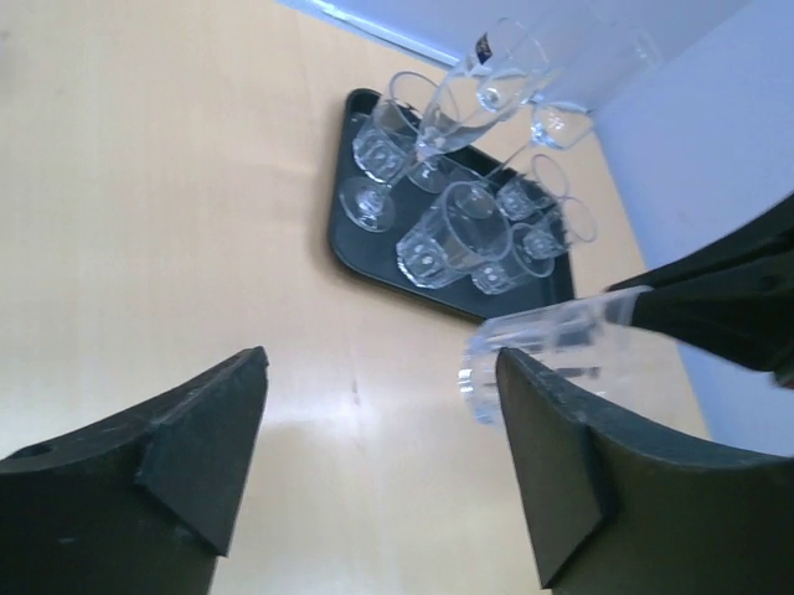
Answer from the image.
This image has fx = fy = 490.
### Tell me the along-axis distance from the gripper's tips to the black tray @ [367, 254]. Give it in mm.
about 257 mm

### what's the side-to-side gap from the fingers to the small tumbler @ [450, 254]
Give it in mm.
right: 53 mm

### Estimate the left/right move needed to align the gripper with the black tray @ [367, 254]. Give it in mm.
left: 25 mm

### How far is the small tumbler @ [450, 254] beyond where the jaws currently end, along the gripper axis, in mm?
about 235 mm

